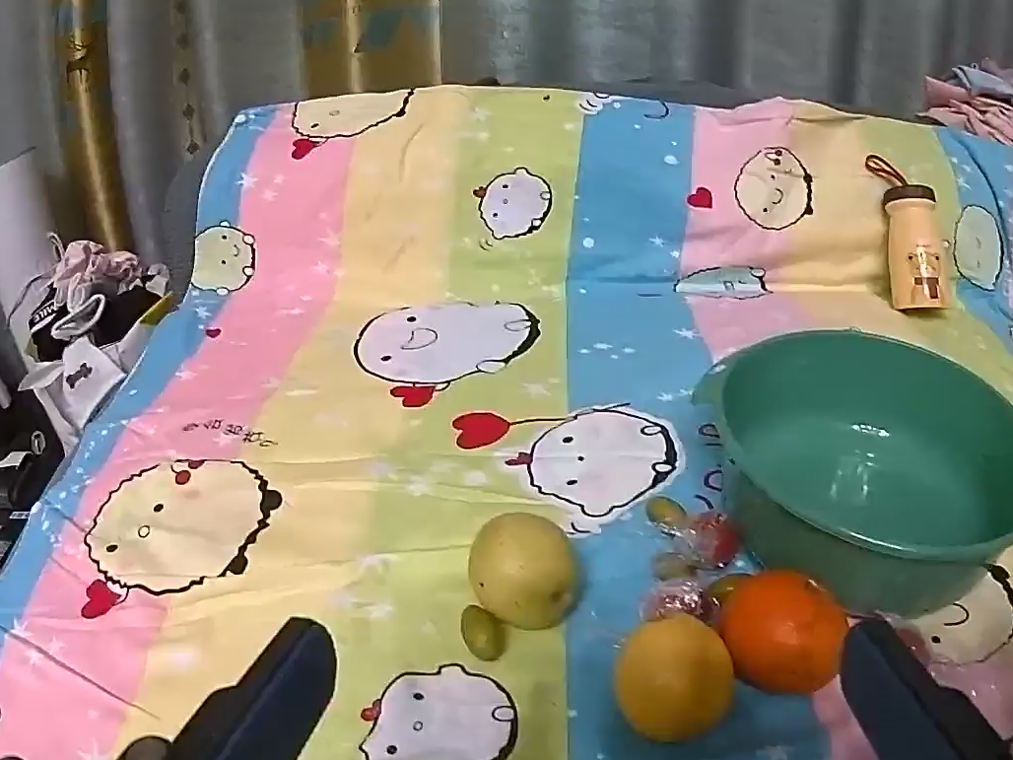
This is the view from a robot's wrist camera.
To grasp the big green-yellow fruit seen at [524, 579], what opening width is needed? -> Just about 2 inches.
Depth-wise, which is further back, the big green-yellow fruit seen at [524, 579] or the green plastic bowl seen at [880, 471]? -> Looks like the green plastic bowl.
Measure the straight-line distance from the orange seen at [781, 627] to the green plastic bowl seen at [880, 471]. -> Straight line: 8 inches.
